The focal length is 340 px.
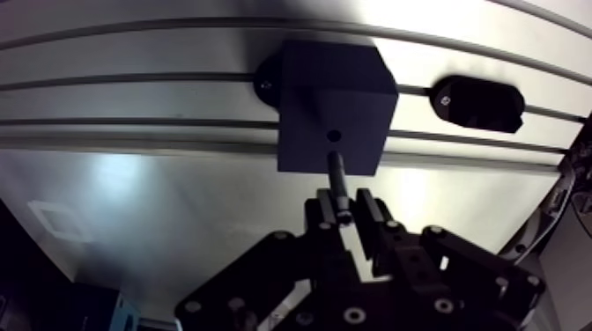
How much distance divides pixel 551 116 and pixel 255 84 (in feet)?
1.029

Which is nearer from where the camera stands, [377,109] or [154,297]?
[377,109]

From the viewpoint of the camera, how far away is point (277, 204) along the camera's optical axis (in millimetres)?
379

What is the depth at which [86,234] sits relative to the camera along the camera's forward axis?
44.9 cm

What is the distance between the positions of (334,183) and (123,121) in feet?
0.767

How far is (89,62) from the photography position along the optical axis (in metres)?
0.259

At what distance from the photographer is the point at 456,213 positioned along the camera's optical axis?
1.246 ft

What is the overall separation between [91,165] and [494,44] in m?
0.422

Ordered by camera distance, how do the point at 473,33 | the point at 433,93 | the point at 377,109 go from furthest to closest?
the point at 433,93, the point at 473,33, the point at 377,109

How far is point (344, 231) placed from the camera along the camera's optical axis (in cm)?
41.8

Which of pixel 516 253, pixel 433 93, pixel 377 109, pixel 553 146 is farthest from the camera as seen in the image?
pixel 516 253

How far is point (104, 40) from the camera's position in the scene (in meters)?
0.244

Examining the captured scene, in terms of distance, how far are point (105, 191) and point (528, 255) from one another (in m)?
3.017

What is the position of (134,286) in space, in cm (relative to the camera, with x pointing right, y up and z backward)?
(-28.6, -22.7, -57.8)

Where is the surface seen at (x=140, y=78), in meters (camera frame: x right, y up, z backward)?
(-0.128, 0.081, -0.277)

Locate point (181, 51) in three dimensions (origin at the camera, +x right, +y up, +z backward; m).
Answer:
(-0.083, 0.096, -0.255)

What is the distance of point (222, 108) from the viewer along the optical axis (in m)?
0.297

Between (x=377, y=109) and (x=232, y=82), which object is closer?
(x=377, y=109)

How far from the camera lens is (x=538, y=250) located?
7.105 feet

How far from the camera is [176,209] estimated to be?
15.44 inches

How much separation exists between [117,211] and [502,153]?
1.553 ft

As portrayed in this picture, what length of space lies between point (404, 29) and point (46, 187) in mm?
454

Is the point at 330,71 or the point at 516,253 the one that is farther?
the point at 516,253
